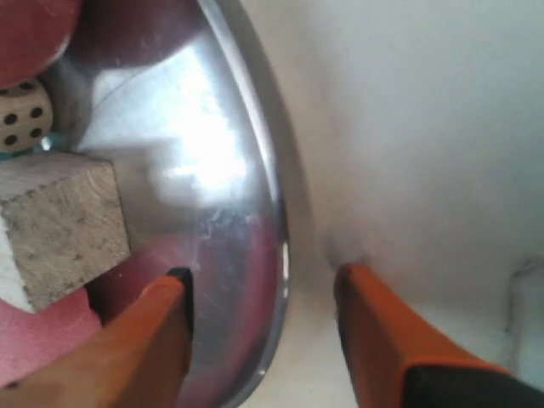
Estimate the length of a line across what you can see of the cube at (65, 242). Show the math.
Physical size ~ 6.0 cm
Edges: (65, 153), (65, 295)
Apparent size = 295 - 153 = 142 px
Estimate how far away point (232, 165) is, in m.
0.140
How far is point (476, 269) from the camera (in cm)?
11.1
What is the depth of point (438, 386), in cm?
6.4
